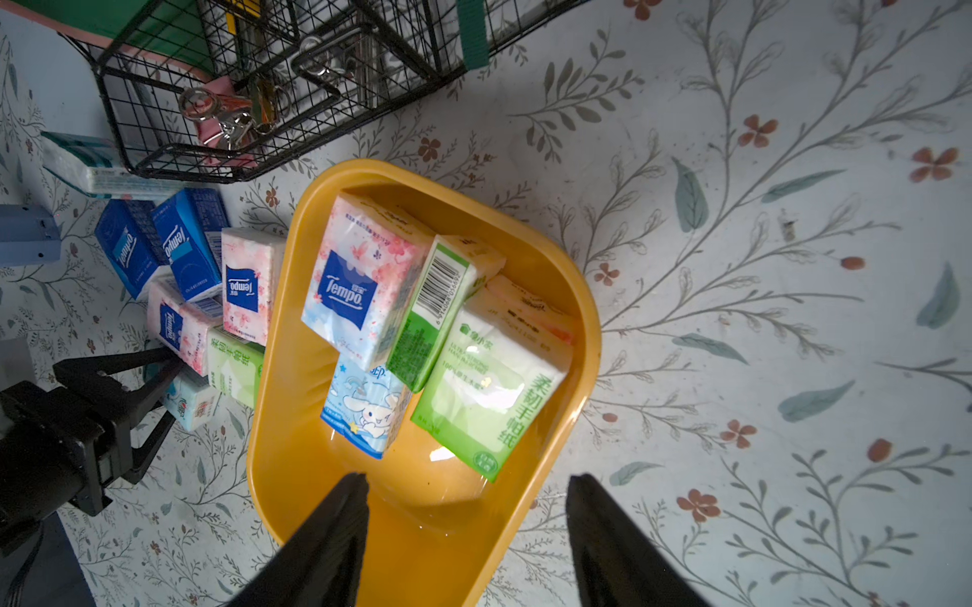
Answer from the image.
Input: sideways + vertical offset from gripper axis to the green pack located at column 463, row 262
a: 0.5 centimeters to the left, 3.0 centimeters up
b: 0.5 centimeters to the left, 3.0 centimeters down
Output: a
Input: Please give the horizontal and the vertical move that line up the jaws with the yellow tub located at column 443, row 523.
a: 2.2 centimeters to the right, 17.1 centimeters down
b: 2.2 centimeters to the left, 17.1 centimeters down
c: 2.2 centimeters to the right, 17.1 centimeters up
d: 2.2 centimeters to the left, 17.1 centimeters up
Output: b
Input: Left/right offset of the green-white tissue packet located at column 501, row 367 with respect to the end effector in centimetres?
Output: 1.2 centimeters to the right
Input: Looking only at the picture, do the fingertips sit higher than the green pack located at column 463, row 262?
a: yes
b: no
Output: b
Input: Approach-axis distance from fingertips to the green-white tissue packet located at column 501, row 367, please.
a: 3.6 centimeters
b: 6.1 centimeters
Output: b
